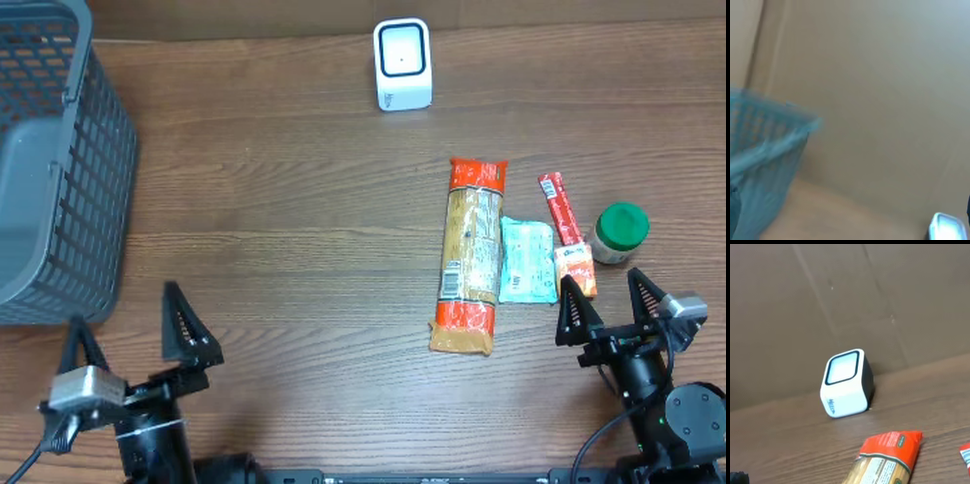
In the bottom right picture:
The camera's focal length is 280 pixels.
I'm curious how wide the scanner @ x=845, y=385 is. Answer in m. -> Around 0.115 m
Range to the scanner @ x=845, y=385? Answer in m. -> Around 0.533 m
